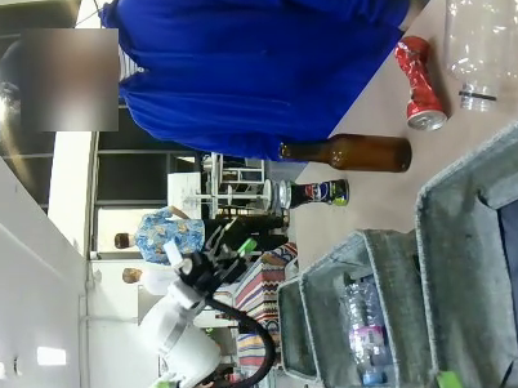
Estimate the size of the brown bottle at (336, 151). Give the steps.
True span ~ 19.4 cm
Endpoints: (280, 148), (411, 156)
Span in the image = sqrt((411 - 280)**2 + (156 - 148)**2) = 131 px
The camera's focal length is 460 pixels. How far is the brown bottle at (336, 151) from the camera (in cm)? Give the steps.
Depth = focal length * true span / span in the image = 460 * 19.4 / 131 = 68.1 cm
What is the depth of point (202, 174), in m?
5.36
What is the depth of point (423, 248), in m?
0.47
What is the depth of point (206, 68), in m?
0.92
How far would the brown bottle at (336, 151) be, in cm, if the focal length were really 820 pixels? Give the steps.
Depth = focal length * true span / span in the image = 820 * 19.4 / 131 = 121.4 cm
